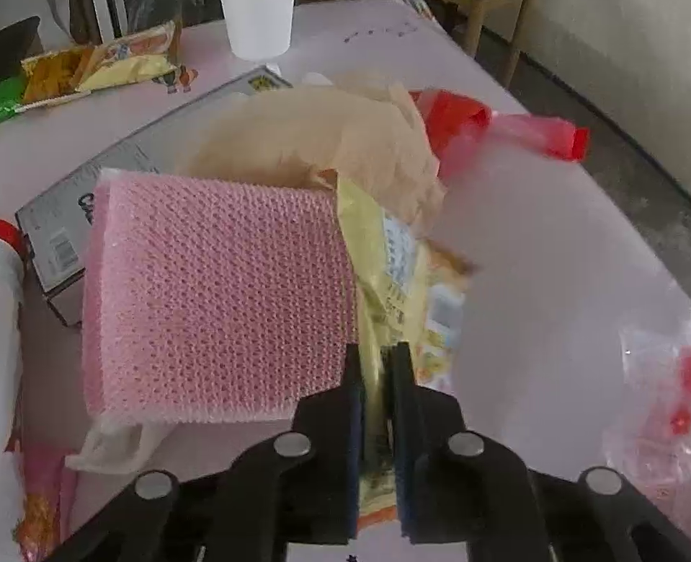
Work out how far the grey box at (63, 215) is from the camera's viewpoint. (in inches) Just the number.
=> 7.3
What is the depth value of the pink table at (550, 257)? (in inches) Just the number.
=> 8.3
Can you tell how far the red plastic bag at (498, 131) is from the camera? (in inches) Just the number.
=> 10.5
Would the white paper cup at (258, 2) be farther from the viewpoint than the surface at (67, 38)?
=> No.
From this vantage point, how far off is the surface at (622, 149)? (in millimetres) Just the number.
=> 1023
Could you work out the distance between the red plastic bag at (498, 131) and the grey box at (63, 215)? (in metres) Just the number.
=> 0.263
